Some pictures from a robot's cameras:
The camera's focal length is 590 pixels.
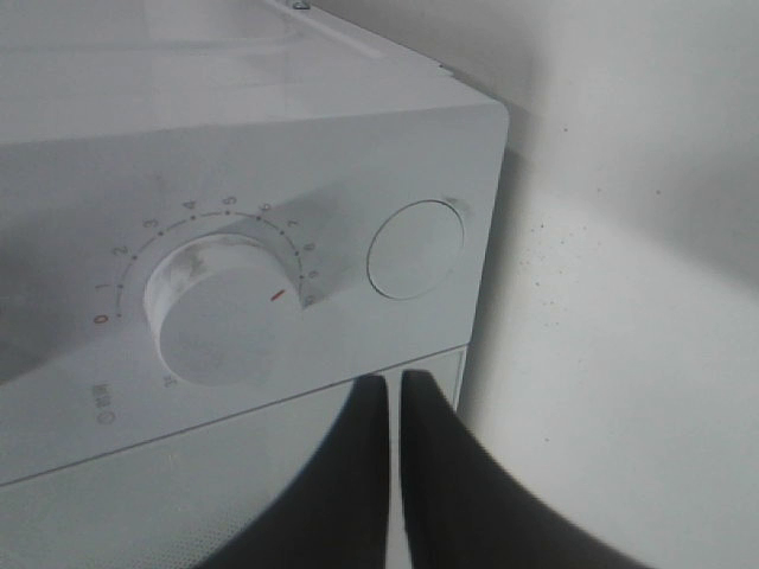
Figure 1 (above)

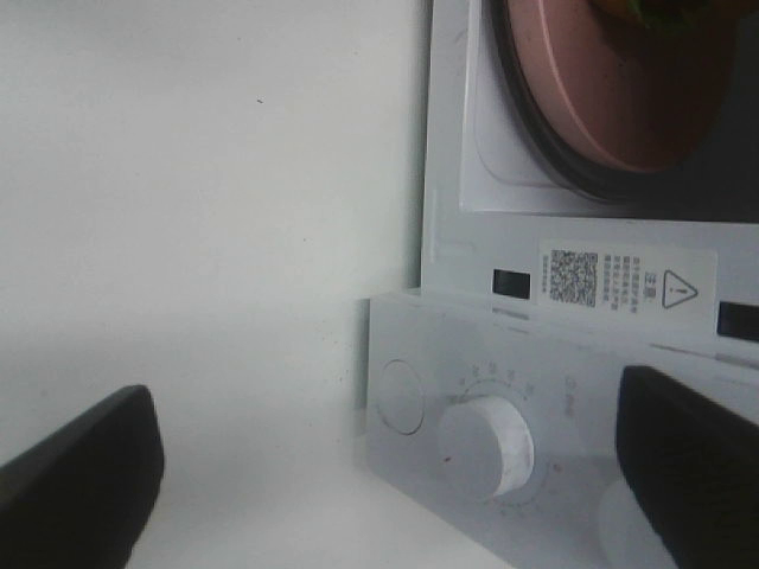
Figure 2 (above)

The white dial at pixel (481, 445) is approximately 38mm in width.
